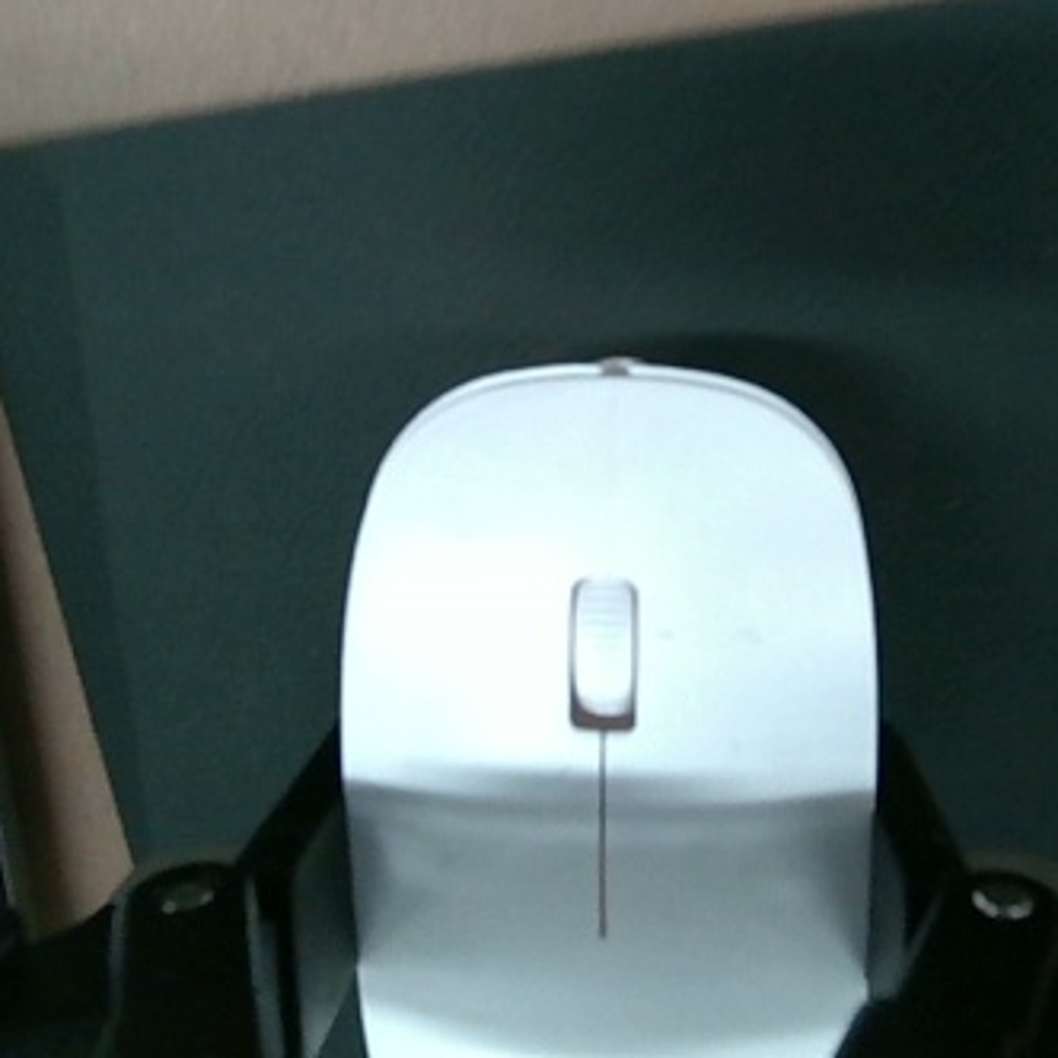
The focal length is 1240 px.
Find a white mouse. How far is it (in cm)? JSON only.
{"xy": [610, 686], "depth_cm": 13.4}
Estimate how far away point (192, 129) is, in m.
0.16
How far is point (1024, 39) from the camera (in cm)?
15.2
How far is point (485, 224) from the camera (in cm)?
16.1
